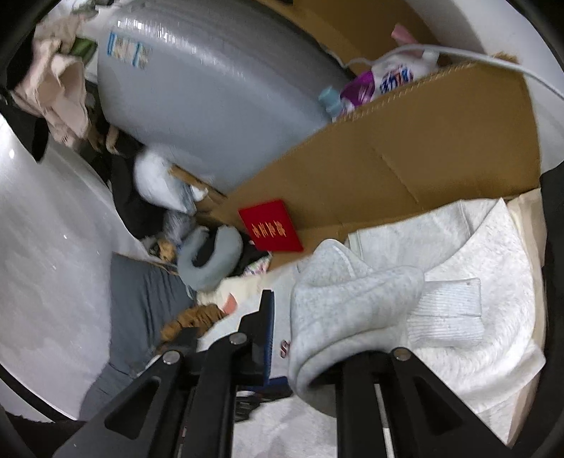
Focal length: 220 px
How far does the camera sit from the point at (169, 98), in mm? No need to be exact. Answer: 391mm.
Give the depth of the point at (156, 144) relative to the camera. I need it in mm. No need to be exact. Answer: 565mm.
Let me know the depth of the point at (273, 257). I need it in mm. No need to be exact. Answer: 649mm.
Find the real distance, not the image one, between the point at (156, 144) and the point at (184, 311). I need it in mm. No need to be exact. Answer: 575mm.
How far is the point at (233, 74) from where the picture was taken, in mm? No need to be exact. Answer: 328mm.
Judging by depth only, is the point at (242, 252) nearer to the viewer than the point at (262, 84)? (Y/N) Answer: N.
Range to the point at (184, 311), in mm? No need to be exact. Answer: 687mm.
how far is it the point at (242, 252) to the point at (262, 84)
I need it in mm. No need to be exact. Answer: 515mm.
